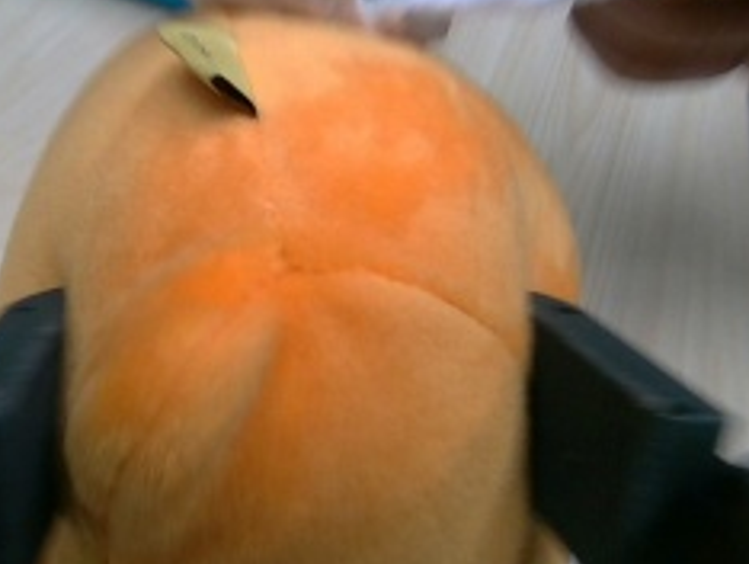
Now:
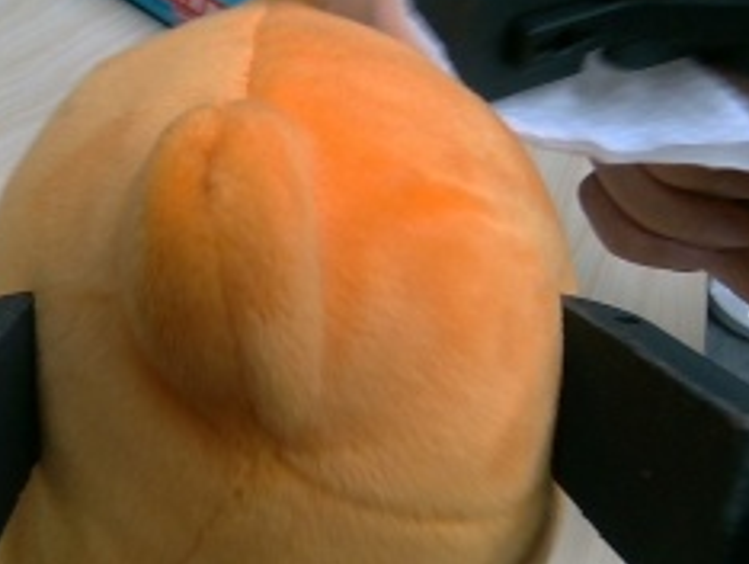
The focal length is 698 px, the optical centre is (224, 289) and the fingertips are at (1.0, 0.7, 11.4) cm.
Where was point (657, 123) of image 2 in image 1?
out of view
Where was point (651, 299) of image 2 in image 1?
[687, 143]
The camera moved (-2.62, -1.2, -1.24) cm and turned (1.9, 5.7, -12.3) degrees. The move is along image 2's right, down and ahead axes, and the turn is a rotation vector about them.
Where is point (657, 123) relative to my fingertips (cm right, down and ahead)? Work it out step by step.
Same point in image 1: out of view, so can't triangulate
Estimated depth ≈ 12.4 cm
Right of the camera = (x - centre x) * depth / focal length = (657 - 224) * 12.4 / 698 = 7.7 cm
Down from the camera = (y - centre y) * depth / focal length = (123 - 289) * 12.4 / 698 = -2.9 cm
Offset = (right, down, depth) - fingertips = (7.7, -2.9, 12.4) - (1.0, 0.7, 11.4) = (6.7, -3.6, 1.0) cm
If I closed now, would that point be between the fingertips? no
